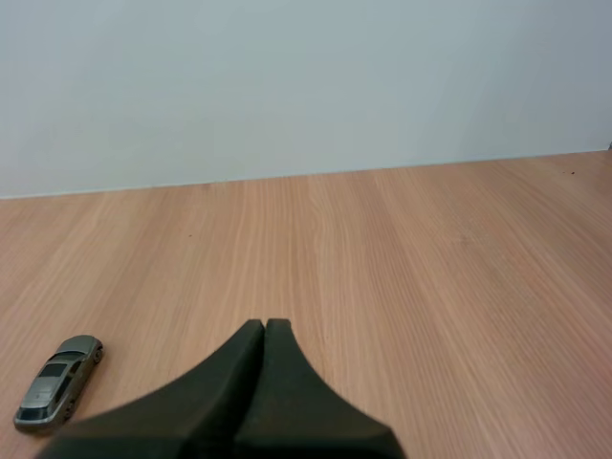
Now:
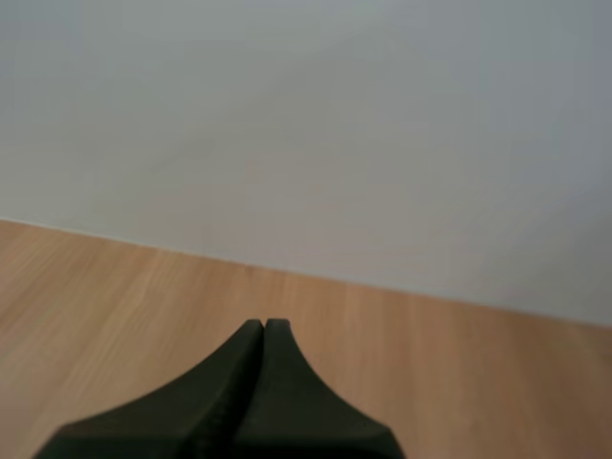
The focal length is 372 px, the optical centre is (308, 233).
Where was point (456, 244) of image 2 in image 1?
[401, 98]
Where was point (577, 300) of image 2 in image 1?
[532, 135]
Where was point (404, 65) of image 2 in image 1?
out of view
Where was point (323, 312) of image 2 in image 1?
[288, 200]
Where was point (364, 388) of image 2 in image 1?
[344, 243]
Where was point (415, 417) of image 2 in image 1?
[402, 252]
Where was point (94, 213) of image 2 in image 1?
[26, 166]
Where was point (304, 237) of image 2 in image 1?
[251, 132]
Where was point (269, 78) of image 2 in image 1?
out of view
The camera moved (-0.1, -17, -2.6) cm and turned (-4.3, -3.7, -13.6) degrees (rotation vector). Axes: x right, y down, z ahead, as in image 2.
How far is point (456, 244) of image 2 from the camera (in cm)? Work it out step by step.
Same point in image 1: (401, 98)
Lens distortion: small
Corrected for the turn = (401, 98) rotated by (4.3, 3.7, 13.6) degrees = (464, 93)
Parallax in y = 93 - 244 = -151 px
Pixels from centre = 93 - 233 = -140 px
Depth = (focal length × move down - pixels from centre × move ahead) / parallax = (372 × (-17) - (-140) × (-2.6)) / (-151) = (-6324 - 364) / (-151) = -6688 / (-151) = 44.3 cm
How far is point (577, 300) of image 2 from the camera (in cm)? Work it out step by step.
Same point in image 1: (532, 135)
Lens distortion: small
Corrected for the turn = (532, 135) rotated by (4.3, 3.7, 13.6) degrees = (592, 162)
Parallax in y = 162 - 300 = -138 px
Pixels from centre = 162 - 233 = -71 px
Depth = (focal length × move down - pixels from centre × move ahead) / parallax = (372 × (-17) - (-71) × (-2.6)) / (-138) = (-6324 - 184.6) / (-138) = -6508.6 / (-138) = 47.2 cm
